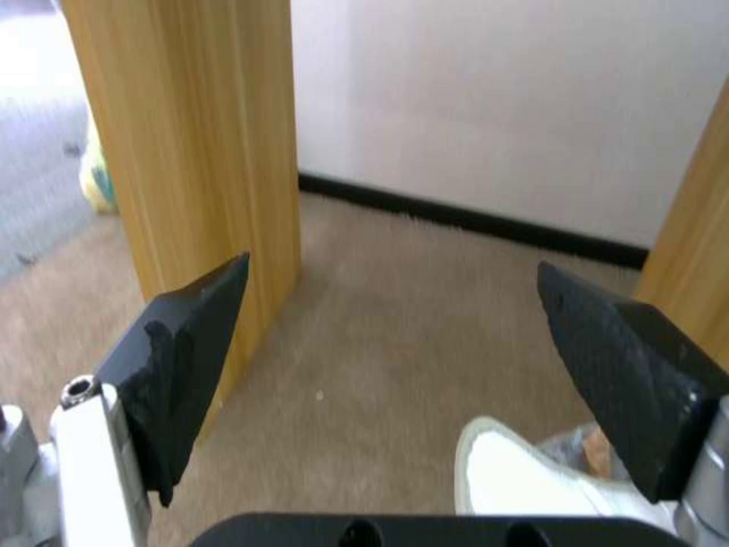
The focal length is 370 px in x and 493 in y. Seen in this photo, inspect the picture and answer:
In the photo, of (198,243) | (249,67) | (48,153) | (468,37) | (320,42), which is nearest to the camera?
(198,243)

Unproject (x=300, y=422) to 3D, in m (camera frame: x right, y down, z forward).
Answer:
(-0.106, 0.183, 0.616)

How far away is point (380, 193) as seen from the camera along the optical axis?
3.382ft

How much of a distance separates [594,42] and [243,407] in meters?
0.870

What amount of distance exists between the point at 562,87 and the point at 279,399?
0.764 metres

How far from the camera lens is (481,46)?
0.822 m

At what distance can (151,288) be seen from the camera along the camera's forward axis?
464 mm

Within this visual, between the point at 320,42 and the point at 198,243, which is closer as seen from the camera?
the point at 198,243

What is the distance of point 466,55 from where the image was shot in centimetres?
83.7

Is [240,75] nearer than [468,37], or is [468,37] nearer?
[240,75]

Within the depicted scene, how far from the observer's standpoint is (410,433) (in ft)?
1.998

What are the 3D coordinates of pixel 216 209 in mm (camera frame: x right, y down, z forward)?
(-212, -72, 535)

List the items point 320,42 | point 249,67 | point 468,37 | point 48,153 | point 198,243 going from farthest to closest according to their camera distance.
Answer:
point 48,153
point 320,42
point 468,37
point 249,67
point 198,243

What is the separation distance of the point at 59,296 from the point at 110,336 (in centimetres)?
18.4

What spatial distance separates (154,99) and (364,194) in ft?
2.244

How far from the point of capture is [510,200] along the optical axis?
3.077 feet

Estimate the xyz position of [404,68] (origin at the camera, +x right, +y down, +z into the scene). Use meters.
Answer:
(0.096, -0.370, 0.886)

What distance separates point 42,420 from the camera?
23.62 inches

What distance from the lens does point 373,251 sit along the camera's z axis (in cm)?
94.1

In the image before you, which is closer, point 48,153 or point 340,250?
point 340,250

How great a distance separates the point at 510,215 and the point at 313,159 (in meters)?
0.544

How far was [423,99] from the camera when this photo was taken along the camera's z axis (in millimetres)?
902

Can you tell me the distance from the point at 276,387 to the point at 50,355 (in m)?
0.434
